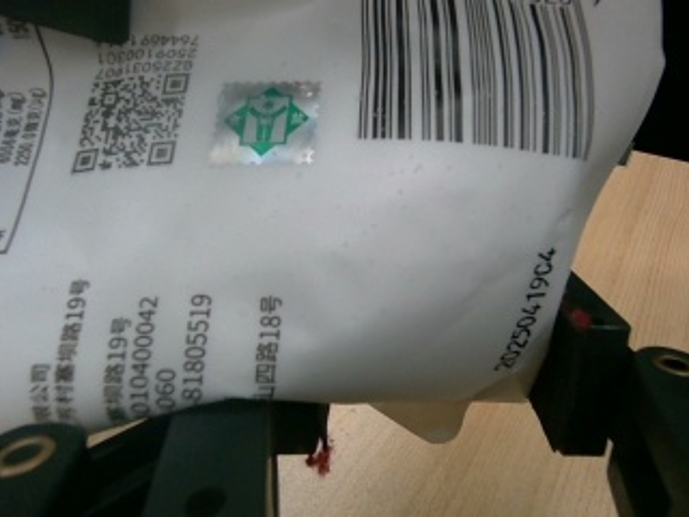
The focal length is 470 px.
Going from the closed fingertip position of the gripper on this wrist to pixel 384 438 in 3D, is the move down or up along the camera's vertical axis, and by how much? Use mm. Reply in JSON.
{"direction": "down", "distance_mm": 63}

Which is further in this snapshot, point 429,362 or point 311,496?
point 311,496

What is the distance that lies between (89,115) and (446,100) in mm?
44

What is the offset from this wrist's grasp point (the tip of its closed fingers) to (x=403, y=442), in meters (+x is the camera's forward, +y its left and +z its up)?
(0.066, -0.005, -0.064)

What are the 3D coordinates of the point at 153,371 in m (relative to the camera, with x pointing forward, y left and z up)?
(0.055, 0.022, -0.013)

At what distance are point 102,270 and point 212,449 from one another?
0.024 metres

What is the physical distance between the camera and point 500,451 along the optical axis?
0.562ft

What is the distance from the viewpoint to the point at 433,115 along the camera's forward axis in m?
0.055

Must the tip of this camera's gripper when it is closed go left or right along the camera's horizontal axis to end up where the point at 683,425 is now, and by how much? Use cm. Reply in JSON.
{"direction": "right", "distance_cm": 2.4}

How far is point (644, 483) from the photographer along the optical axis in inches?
2.49

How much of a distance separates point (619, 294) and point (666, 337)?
32 millimetres

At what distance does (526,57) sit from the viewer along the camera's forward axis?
0.185 feet

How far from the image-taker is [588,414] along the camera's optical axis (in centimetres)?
6.9

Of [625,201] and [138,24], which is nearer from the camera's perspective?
[138,24]

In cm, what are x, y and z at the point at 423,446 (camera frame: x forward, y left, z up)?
(17.5, -3.0, -7.2)

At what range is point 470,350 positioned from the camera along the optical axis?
0.061m

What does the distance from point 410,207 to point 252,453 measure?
0.107 feet

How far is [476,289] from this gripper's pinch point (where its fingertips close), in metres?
0.054

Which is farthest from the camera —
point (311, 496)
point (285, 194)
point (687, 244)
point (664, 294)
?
point (687, 244)

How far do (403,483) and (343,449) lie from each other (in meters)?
0.026

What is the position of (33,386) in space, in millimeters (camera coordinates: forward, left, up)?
(54, 34, -14)

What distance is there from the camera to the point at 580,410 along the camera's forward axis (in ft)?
0.225

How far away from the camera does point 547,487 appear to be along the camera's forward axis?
15.9 cm

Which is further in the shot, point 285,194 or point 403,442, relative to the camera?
point 403,442

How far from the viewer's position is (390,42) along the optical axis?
0.190ft

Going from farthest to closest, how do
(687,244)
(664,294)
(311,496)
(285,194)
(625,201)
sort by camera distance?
(625,201) > (687,244) > (664,294) > (311,496) > (285,194)
